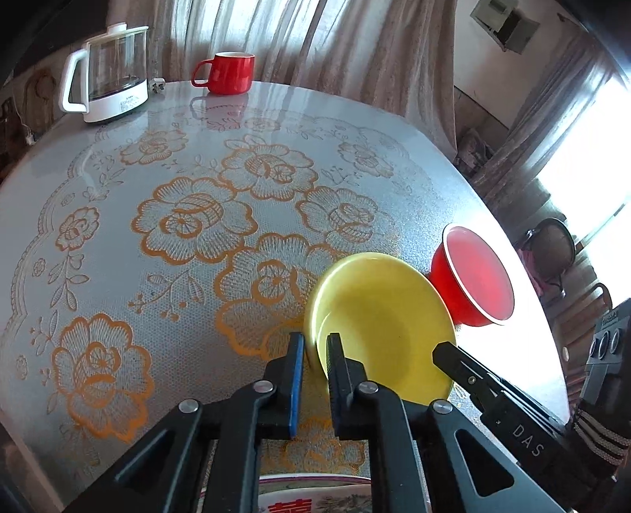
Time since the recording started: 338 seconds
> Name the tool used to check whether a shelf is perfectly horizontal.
A spirit level
> Measure how much further back pixel (x=211, y=149) is relative to pixel (x=382, y=345). Tell me briefly.
Looks like 0.070 m.
> I'd like to know which is nearer the camera: pixel (x=241, y=456) or the yellow bowl at (x=387, y=324). Tell me briefly.
Pixel (x=241, y=456) is the nearer one.
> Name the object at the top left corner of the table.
A glass kettle with a white handle
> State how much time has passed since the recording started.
338 seconds
> Has pixel (x=372, y=97) got more than 1.7 m of space between it and the camera?
Nope.
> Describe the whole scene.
A table with a shiny, floral-patterned covering holds several pieces of kitchenware, with black gripper parts reaching in from the bottom. Behind it are draped curtains, and chairs stand near a bright area on the right.
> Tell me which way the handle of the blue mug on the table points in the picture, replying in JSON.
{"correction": "the mug is red, not blue", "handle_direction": "left"}
> From the camera's viewpoint, is the red plastic bowl at (x=477, y=276) closer in than pixel (x=442, y=364)?
Nope.
